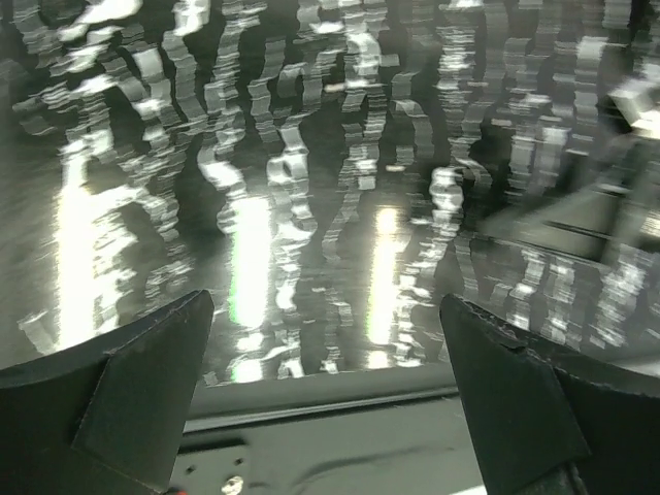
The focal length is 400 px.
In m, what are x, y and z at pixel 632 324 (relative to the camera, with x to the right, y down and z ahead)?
(0.414, 0.100, 0.546)

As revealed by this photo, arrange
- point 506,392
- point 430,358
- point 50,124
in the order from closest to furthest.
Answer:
point 506,392
point 50,124
point 430,358

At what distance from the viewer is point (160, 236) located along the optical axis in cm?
30.4

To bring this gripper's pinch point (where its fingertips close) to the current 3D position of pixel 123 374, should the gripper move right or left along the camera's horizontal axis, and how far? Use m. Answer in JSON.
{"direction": "left", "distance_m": 0.044}

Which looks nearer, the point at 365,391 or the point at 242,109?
the point at 242,109

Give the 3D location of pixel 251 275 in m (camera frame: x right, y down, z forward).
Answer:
(-0.067, 0.020, 0.335)

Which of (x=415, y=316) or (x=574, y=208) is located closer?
(x=574, y=208)

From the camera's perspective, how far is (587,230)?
12.46 inches

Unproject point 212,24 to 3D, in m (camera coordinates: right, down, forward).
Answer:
(-0.088, -0.169, 0.297)

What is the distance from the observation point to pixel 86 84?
272 millimetres

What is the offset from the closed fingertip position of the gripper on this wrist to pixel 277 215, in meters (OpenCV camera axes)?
(-0.043, -0.050, 0.187)

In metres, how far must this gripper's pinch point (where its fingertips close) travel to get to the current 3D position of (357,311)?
0.233

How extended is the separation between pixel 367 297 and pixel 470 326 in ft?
0.852

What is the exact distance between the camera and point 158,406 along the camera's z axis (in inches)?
4.10

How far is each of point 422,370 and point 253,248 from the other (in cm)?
22.2

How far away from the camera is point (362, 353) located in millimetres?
387

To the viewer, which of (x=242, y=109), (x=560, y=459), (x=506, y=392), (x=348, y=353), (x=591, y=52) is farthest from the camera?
(x=591, y=52)

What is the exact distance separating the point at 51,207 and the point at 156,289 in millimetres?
90

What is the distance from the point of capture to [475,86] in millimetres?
393

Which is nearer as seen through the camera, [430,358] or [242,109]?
[242,109]

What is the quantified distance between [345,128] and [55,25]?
8.54 inches

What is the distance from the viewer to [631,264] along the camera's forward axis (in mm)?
527

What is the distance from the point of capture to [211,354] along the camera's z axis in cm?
33.1

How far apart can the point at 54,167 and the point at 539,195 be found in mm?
457

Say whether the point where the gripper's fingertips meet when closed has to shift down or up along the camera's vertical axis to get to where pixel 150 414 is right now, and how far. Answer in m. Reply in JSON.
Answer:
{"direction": "down", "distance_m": 0.021}

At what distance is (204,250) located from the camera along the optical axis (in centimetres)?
31.8

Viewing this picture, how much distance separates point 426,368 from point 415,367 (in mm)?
15
